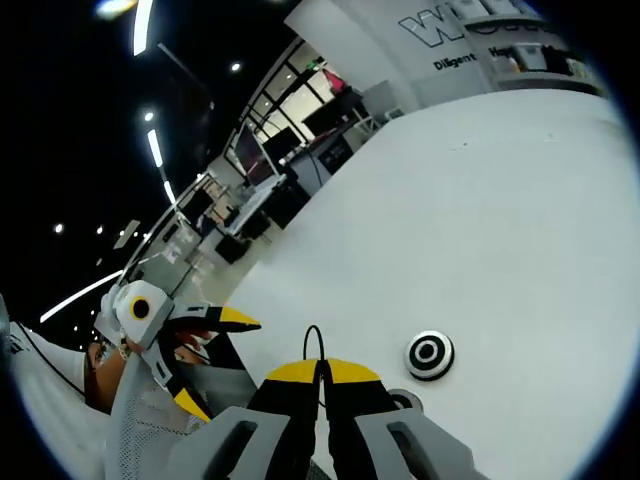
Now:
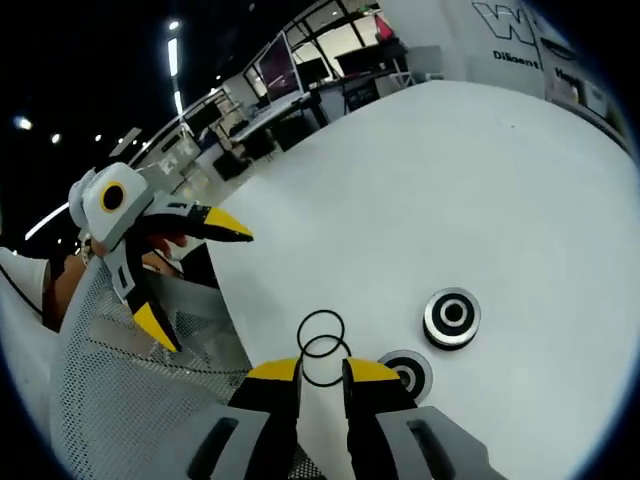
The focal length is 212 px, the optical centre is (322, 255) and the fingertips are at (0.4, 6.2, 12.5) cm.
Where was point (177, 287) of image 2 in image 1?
[208, 373]
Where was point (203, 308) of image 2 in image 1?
[234, 387]
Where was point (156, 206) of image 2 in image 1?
[178, 311]
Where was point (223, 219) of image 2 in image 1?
[234, 315]
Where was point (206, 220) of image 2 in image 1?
[221, 318]
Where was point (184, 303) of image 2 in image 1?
[217, 385]
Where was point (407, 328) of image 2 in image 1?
[394, 370]
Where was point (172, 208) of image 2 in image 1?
[191, 311]
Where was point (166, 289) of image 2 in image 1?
[199, 375]
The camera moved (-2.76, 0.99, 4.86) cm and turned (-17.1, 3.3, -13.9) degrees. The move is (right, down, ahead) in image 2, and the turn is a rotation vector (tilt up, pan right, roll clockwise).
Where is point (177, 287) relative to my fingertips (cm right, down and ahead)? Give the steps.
Same point in image 1: (208, 373)
Lens distortion: too large to triangulate
Estimated depth ≈ 23.4 cm
Right of the camera ≈ -19.5 cm
Down from the camera ≈ 4.3 cm
Offset = (right, down, depth) - fingertips = (-19.5, 4.3, 23.4) - (0.4, 6.2, 12.5) = (-19.9, -1.9, 10.9) cm
Would closing now pinch that exact spot? no
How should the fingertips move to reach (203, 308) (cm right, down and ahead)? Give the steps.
Same point in image 1: (234, 387)
Lens distortion: too large to triangulate
Estimated depth ≈ 24.9 cm
Right of the camera ≈ -16.2 cm
Down from the camera ≈ 7.2 cm
Offset = (right, down, depth) - fingertips = (-16.2, 7.2, 24.9) - (0.4, 6.2, 12.5) = (-16.6, 1.0, 12.4) cm
Would closing now pinch that exact spot? no
